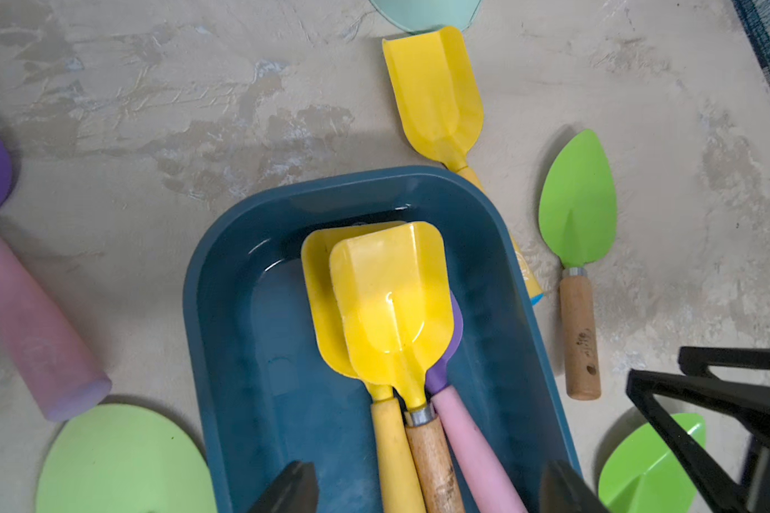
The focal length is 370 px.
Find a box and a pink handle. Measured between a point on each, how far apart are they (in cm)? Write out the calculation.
Box: pixel (261, 371), depth ≈ 21.5 cm
Pink handle: pixel (486, 487), depth ≈ 21.1 cm
Gap in the image plane ≈ 14.2 cm
Depth gap = 21.5 − 21.1 = 0.4 cm
Distance = √(gap in the image plane² + depth gap²) = √(14.2² + 0.4²) = 14.2 cm
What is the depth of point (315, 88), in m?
0.26
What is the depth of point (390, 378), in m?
0.22
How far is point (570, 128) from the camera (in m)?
0.32
